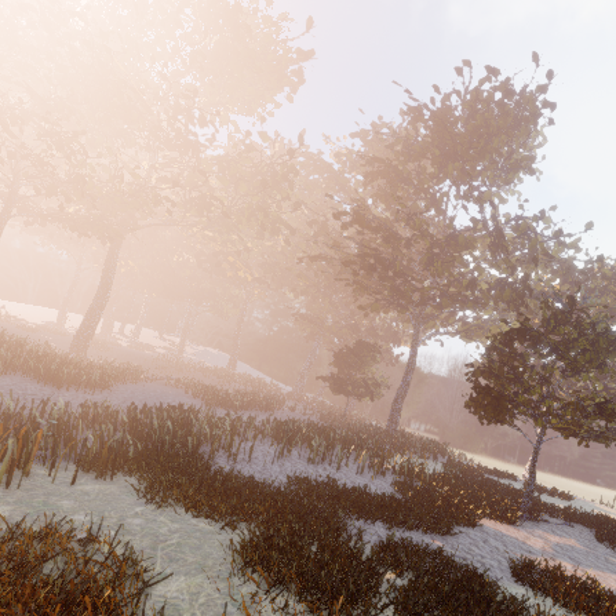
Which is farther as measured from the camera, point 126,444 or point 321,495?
point 126,444

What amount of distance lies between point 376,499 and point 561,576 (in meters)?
5.25

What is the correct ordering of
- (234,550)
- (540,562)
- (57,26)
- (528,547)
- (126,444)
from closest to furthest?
(234,550) < (540,562) < (528,547) < (126,444) < (57,26)

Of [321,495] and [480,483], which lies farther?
[480,483]

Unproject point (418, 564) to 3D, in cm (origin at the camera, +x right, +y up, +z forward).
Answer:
(231, -534, 854)

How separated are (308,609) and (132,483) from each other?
6684 mm

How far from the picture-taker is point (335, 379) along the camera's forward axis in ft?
122

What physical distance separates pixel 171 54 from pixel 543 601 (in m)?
43.7

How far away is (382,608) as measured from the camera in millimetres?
6722

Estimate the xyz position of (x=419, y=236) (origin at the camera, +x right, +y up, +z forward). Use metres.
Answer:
(7.10, 4.40, 27.64)

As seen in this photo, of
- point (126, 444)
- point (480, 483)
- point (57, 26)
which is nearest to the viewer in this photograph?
point (126, 444)

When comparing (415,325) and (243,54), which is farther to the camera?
(243,54)

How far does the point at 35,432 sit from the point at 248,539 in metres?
7.67

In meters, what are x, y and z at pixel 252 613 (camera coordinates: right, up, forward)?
(-0.78, -4.39, 6.02)

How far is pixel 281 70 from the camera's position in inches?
1821

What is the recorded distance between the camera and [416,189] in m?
32.9

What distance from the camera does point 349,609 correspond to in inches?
248

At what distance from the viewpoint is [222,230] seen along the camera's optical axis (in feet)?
148

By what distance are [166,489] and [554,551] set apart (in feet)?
37.3

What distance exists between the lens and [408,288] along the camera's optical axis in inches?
1162

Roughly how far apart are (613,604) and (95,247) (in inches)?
2374

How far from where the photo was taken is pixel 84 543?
7111 mm

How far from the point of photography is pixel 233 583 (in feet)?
21.2
